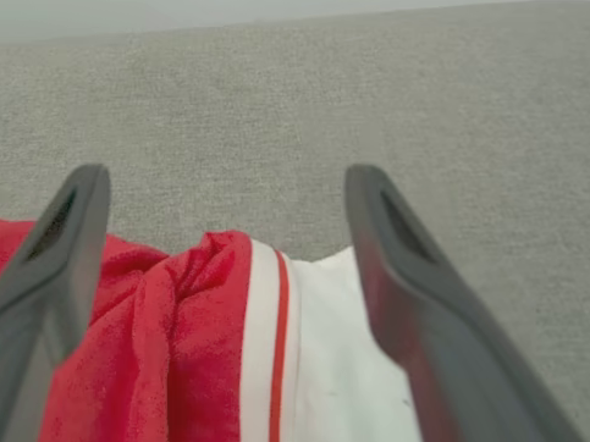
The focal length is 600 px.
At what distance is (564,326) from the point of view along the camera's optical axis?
0.831ft

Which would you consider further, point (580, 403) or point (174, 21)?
point (174, 21)

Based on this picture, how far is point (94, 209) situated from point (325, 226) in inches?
7.58

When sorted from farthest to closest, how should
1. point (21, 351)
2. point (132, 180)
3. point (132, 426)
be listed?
1. point (132, 180)
2. point (132, 426)
3. point (21, 351)

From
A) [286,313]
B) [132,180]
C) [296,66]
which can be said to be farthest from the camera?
[296,66]

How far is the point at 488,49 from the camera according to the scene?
0.402 meters

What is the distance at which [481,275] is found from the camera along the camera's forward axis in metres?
0.268

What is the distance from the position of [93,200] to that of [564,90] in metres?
0.341

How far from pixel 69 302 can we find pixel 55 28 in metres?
0.602

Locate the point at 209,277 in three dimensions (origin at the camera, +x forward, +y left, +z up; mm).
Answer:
(236, 34, -22)

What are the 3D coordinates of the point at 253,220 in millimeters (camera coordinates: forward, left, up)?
(284, 20, 1)

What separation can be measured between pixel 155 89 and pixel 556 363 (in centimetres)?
26.0

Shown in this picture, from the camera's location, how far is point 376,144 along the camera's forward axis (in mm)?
326

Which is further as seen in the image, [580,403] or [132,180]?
[132,180]

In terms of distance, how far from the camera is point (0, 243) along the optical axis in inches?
9.01

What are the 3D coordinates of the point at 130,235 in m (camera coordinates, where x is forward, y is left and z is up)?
(0.277, 0.078, -0.007)

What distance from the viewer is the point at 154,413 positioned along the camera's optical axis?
0.658 ft

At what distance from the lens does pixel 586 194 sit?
1.000 ft

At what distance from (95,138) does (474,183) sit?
0.204 m

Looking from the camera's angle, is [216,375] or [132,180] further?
[132,180]

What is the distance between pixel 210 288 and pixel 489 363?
6.66 inches

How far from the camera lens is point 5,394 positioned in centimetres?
6.8

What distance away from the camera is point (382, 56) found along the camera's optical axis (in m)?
0.394
